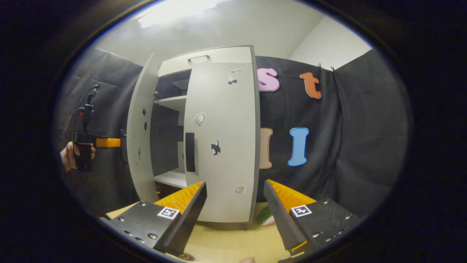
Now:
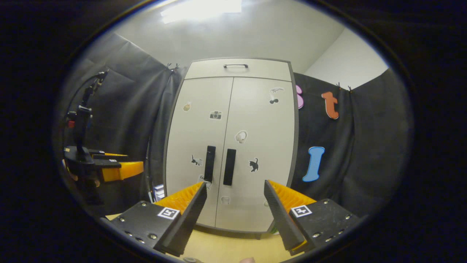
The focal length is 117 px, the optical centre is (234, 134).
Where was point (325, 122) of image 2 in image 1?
[307, 102]
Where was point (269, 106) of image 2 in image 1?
[228, 87]
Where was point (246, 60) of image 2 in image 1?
[209, 51]
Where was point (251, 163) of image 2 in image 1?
[212, 146]
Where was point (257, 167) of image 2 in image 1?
[219, 150]
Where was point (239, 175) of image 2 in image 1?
[202, 160]
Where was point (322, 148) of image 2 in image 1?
[306, 129]
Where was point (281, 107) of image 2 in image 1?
[240, 87]
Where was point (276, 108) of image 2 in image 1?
[235, 88]
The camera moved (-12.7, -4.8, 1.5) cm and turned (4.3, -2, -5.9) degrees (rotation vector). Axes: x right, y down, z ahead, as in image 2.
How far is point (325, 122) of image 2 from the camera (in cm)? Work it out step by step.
Match in image 1: (307, 102)
Lens distortion: too large to triangulate
Depth: about 71.0 cm
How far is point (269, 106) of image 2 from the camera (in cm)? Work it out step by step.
Match in image 1: (228, 87)
Lens distortion: too large to triangulate
Depth: about 42.4 cm
